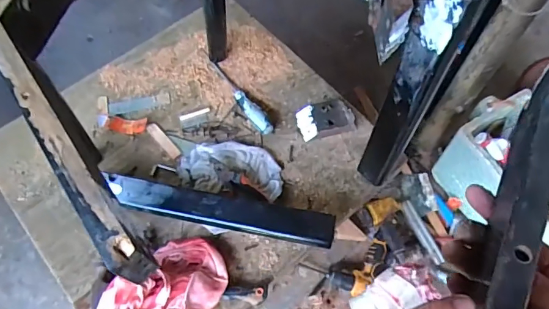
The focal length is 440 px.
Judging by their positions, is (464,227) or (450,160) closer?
(464,227)

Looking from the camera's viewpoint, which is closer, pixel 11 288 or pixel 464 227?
pixel 464 227

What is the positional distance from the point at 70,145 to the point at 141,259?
0.107 meters

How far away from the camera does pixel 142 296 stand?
2.062 ft

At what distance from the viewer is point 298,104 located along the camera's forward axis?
2.813 ft

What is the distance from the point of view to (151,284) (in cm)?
63.8

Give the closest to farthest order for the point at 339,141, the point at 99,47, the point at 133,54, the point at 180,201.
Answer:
the point at 180,201 < the point at 339,141 < the point at 133,54 < the point at 99,47

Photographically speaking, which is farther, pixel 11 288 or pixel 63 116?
pixel 11 288

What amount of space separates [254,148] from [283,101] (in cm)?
12.0

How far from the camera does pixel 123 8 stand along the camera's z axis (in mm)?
1620

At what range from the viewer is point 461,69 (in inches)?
41.71

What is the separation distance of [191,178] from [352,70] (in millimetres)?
972

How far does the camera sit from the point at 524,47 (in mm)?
1658

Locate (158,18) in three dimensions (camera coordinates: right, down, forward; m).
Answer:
(-0.434, -0.506, 1.620)

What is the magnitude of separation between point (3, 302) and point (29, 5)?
1040mm

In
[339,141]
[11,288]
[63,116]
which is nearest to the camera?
[63,116]

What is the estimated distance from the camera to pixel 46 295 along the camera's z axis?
1.161 metres

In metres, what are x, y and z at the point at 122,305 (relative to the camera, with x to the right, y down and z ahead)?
(-0.215, 0.215, 0.617)

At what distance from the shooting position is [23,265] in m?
1.219

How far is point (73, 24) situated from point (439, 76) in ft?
4.709

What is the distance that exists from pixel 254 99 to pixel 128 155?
0.856 feet

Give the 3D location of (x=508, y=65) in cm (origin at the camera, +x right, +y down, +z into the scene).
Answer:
(89.9, -34.1, 166.9)

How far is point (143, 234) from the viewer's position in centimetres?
72.4
